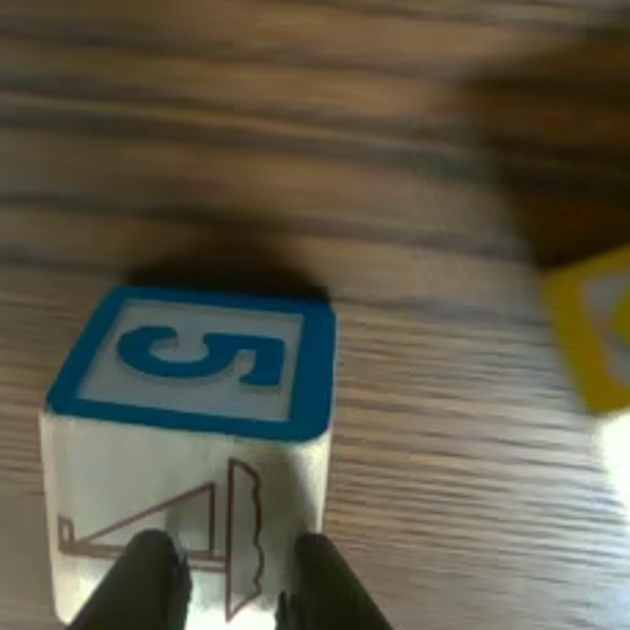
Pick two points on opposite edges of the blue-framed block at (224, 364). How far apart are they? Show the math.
Physical size ~ 3.0 cm
Opposite edges: (74, 351), (331, 374)
Apparent size = sqrt((331 - 74)**2 + (374 - 351)**2) = 258 px
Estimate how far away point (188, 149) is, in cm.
11.0
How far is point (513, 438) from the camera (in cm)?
12.0
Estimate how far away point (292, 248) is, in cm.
11.3
